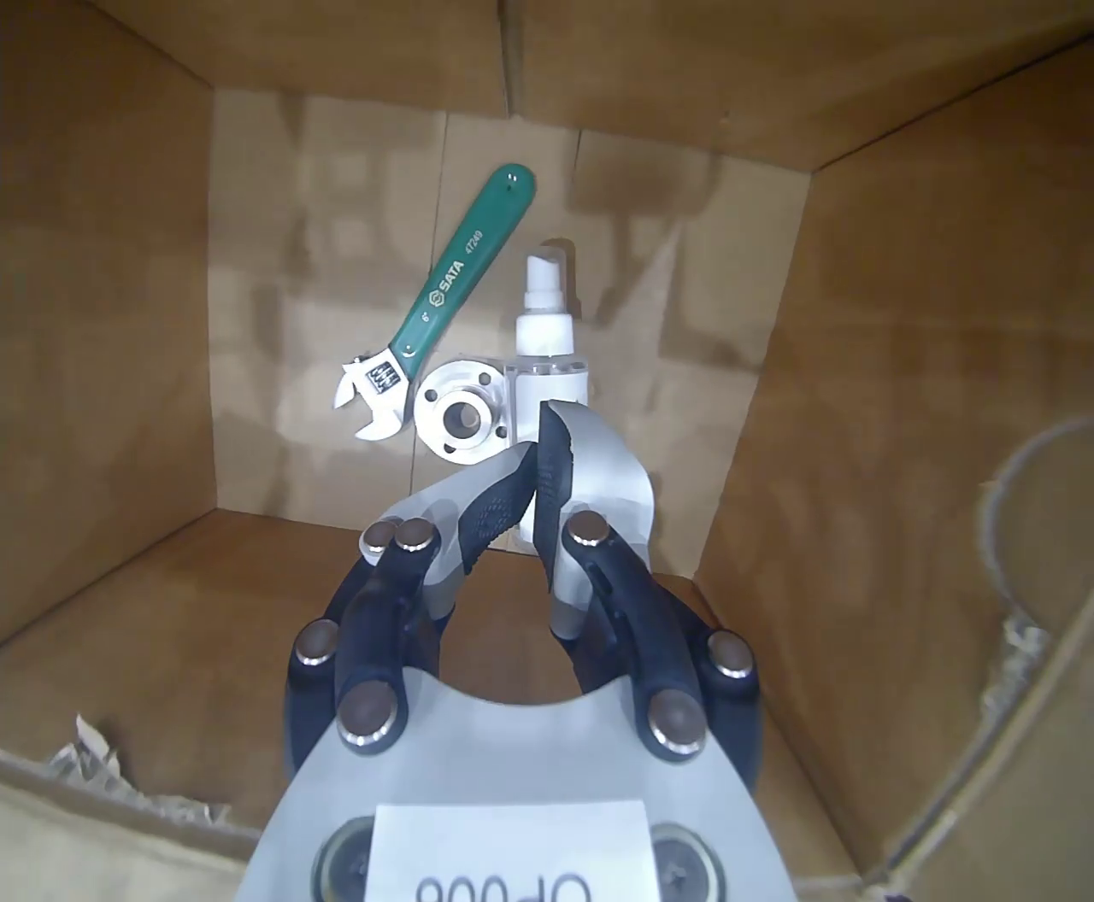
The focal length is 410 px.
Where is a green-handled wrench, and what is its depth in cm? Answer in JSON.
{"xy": [444, 282], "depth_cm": 20.0}
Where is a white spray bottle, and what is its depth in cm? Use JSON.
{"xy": [549, 340], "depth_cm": 17.9}
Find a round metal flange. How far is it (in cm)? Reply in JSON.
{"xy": [463, 417], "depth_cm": 22.1}
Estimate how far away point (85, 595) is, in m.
0.155
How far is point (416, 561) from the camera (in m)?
0.083
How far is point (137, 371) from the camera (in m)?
0.179
